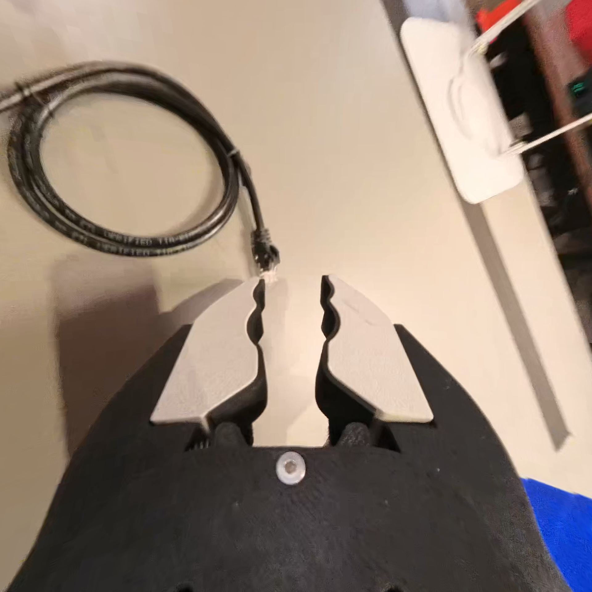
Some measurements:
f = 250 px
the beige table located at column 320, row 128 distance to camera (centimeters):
22
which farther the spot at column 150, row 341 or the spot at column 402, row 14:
spot at column 402, row 14
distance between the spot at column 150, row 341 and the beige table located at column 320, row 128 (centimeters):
22
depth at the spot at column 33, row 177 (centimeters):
13
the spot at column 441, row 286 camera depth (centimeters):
26
